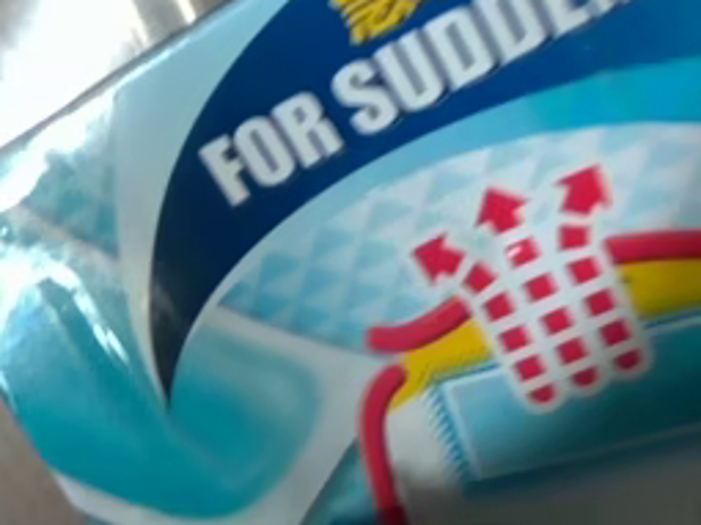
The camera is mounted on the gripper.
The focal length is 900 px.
I'd like the distance from the camera to the spot at (413, 358). About 8.6 centimetres
Give me the direct distance from the spot at (468, 53) to the spot at (413, 358). About 2.9 centimetres
Does the gap between the lens and the spot at (496, 498) exceed 5 centimetres? Write 1 for yes and 0 for no. 1
If I'm looking through this camera, how far away is the spot at (468, 53)? About 7.6 centimetres
depth from camera for the spot at (59, 331) About 9.2 centimetres
